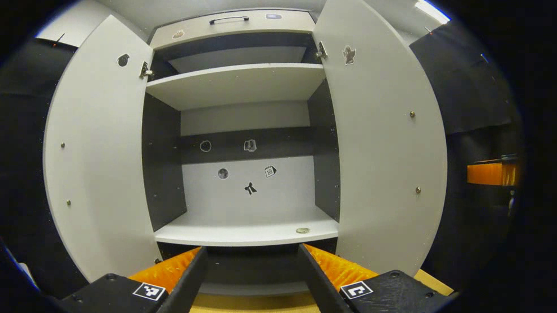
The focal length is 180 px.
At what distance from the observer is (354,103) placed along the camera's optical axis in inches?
11.98

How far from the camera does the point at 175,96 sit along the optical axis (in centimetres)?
45.3

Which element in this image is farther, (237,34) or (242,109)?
(242,109)

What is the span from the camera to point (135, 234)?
267 millimetres

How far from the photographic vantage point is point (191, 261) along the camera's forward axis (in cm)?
10.3

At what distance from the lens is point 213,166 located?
61.8 cm

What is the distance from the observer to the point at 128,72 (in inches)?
10.24

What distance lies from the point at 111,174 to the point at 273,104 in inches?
22.09

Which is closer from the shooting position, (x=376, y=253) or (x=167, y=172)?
(x=376, y=253)

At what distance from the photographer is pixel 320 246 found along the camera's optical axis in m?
0.438

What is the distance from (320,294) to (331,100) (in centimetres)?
43.7

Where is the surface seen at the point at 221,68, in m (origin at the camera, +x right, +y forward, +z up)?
(-0.127, 0.374, 0.243)

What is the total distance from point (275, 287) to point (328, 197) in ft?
1.120

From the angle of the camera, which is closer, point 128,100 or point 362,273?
point 362,273

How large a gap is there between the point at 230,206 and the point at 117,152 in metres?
0.449

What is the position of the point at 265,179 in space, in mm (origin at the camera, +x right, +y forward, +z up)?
(-45, 634, -93)

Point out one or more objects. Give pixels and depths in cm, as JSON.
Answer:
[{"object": "small round disc", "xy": [302, 230], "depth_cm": 40.7}, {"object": "open cabinet", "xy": [242, 84], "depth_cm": 46.5}]

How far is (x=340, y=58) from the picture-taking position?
1.020 feet
